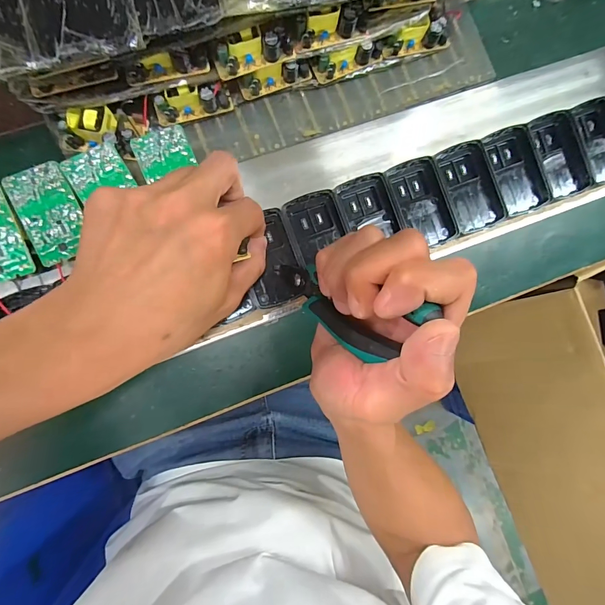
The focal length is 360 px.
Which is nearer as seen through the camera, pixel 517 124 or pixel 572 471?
pixel 517 124

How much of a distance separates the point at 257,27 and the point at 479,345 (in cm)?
45.7

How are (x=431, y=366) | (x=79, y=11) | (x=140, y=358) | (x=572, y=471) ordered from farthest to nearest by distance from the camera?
(x=572, y=471) → (x=79, y=11) → (x=140, y=358) → (x=431, y=366)

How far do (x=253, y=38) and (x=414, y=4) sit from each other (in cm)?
14.2

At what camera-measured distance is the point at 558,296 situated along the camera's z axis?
1.327 feet

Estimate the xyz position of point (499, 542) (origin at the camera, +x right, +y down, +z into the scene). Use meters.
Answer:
(0.575, 0.699, 1.063)

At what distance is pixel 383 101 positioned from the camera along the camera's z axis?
326mm

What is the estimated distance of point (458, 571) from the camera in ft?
0.946

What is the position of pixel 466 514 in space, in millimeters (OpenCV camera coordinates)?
(151, 196, 335)

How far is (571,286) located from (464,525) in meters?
0.274

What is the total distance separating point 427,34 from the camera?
30.9 cm

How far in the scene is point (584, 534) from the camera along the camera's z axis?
449 millimetres

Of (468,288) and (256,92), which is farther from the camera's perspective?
(256,92)

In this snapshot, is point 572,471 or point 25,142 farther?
point 572,471

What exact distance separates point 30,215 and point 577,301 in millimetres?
507

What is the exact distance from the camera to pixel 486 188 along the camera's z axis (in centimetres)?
29.0

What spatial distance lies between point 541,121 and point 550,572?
0.580 metres

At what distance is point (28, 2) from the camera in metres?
0.213

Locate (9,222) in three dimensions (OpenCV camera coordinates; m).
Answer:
(-0.194, -0.053, 0.240)

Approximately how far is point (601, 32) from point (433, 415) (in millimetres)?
980

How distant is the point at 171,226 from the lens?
0.580ft

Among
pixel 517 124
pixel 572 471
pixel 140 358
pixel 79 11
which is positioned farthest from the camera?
pixel 572 471

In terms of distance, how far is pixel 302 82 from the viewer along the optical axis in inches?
12.35
